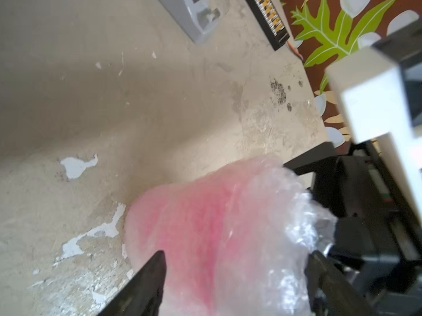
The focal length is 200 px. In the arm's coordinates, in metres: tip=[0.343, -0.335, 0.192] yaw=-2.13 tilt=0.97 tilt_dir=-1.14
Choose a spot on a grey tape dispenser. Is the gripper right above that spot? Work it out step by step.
Grey tape dispenser: pixel (183, 8)
Spot straight below the gripper: (141, 235)
Offset right in the image ≈ 0.010 m
Offset up in the image ≈ 0.293 m
Image right, in the arm's axes = (cos(yaw), sin(yaw)) = (cos(-2.13), sin(-2.13)) = (-0.531, -0.848)
Image up, in the arm's axes = (-sin(yaw), cos(yaw)) = (0.848, -0.531)
Move = offset right · image right + offset up · image up = 0.010 · (-0.531, -0.848) + 0.293 · (0.848, -0.531) = (0.243, -0.164) m
Target = tip + move = (0.343, -0.335) + (0.243, -0.164) = (0.586, -0.499) m
Distance to move = √(0.243² + (-0.164)²) = 0.293 m
Lined up (within 0.02 m)? 0.293 ≥ 0.02, so no
